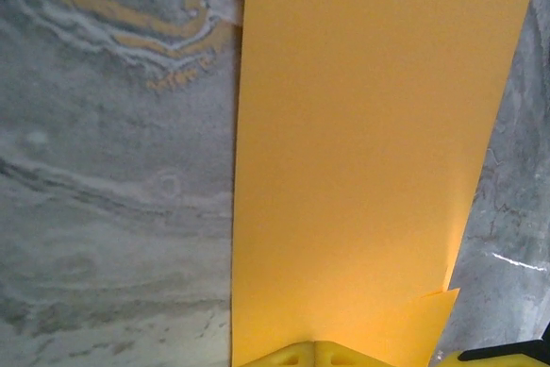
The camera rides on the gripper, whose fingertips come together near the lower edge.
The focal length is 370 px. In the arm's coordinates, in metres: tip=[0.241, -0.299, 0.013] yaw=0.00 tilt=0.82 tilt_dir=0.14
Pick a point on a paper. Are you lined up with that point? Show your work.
Paper: at (370, 97)
Where the gripper would land if it went straight down: (307, 359)
Gap right in the image: about 0.015 m
Gap up in the image: about 0.062 m
Image right, in the arm's axes = (cos(yaw), sin(yaw)) = (cos(0.00), sin(0.00)) = (1.000, 0.000)
Image up, in the arm's axes = (-sin(yaw), cos(yaw)) = (0.000, 1.000)
Move = gap right * image right + gap up * image up = 0.015 * (1.000, 0.000) + 0.062 * (0.000, 1.000) = (0.015, 0.062) m
New position = tip + move = (0.241, -0.299) + (0.015, 0.062) = (0.256, -0.237) m
Distance to move = sqrt(0.015^2 + 0.062^2) = 0.064 m
Lined up (within 0.02 m)? 0.064 >= 0.02, so no
